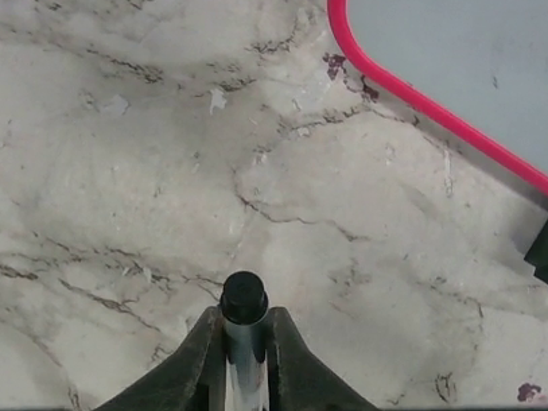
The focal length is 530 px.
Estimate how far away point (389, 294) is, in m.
0.212
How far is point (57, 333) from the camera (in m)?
0.231
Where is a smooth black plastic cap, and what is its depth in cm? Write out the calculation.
Location: (244, 303)
Edge pixels: (243, 271), (243, 324)
Size in the image = 324 - 271 = 53 px
Physical size ≈ 1.2 cm
Depth = focal length × physical size / size in the image = 530 × 1.2 / 53 = 12.0 cm
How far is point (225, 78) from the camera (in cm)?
20.0
